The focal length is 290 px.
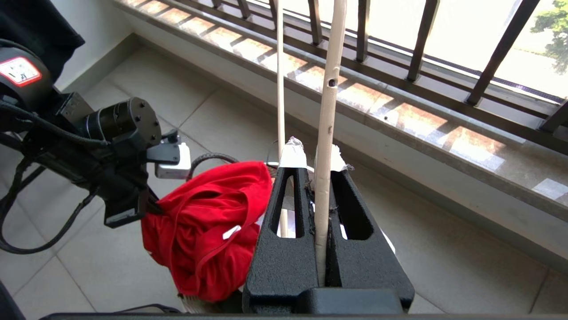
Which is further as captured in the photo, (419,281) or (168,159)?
(419,281)

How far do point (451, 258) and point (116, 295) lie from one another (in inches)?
38.00

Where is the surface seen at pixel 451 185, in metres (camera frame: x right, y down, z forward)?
(0.387, 0.057, 0.666)

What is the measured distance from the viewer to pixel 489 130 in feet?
1.840

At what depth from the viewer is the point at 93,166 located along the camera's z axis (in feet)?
0.983

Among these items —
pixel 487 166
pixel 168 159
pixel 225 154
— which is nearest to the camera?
pixel 168 159

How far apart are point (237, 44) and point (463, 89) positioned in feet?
2.019

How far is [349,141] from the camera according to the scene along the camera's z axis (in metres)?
0.824

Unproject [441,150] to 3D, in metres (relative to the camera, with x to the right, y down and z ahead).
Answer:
(0.317, -0.020, 0.580)

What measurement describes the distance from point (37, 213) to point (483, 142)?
1.459 m

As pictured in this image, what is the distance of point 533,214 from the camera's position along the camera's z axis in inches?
22.03

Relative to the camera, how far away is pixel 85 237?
100.0 cm

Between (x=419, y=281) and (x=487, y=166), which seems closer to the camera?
(x=487, y=166)

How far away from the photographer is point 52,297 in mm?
934

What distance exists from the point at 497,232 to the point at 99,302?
1.134 m

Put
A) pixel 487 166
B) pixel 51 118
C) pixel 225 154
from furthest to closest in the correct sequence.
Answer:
1. pixel 225 154
2. pixel 487 166
3. pixel 51 118

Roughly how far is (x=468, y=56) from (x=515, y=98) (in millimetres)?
117

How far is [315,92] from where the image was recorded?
0.725m

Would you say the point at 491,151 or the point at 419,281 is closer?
the point at 491,151

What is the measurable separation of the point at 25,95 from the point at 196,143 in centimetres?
82.8

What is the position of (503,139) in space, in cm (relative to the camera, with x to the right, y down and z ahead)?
(42.2, -4.1, 55.1)

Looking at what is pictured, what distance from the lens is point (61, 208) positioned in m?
1.079

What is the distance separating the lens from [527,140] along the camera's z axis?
540 mm
